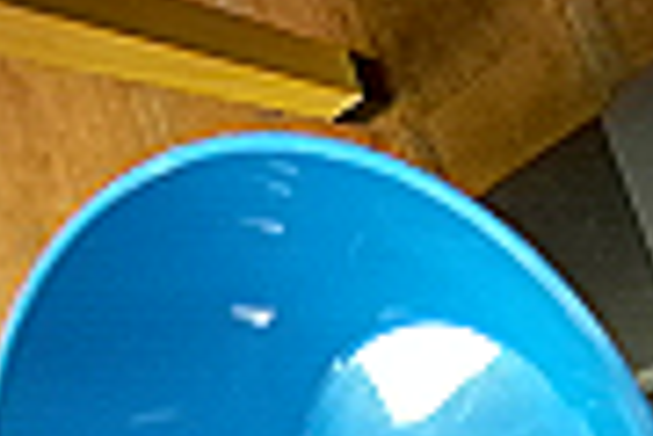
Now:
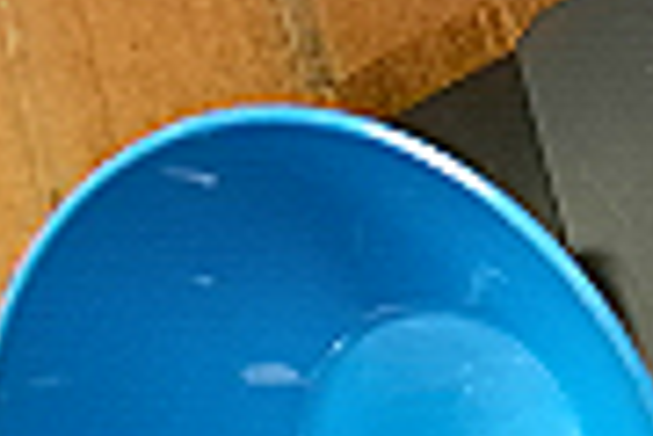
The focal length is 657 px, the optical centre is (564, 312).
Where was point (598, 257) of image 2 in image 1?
out of view
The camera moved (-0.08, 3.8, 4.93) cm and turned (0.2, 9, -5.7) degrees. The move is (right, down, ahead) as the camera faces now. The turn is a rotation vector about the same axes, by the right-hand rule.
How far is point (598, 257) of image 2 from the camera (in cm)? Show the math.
Same point in image 1: out of view, so can't triangulate
Depth ≈ 44.0 cm
